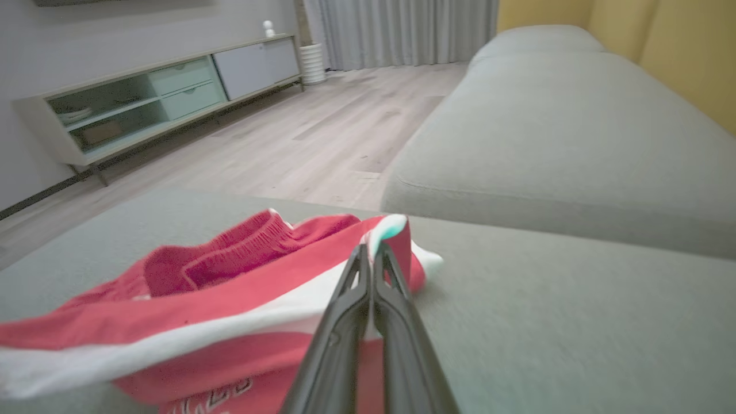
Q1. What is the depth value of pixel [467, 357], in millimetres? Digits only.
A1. 172

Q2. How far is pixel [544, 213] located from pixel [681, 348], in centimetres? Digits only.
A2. 23.9

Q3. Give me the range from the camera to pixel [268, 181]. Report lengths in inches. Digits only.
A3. 51.1

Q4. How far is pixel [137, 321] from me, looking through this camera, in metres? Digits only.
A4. 0.136

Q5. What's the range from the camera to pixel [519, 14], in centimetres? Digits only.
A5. 198.4

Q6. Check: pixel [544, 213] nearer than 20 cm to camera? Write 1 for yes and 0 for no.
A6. 0

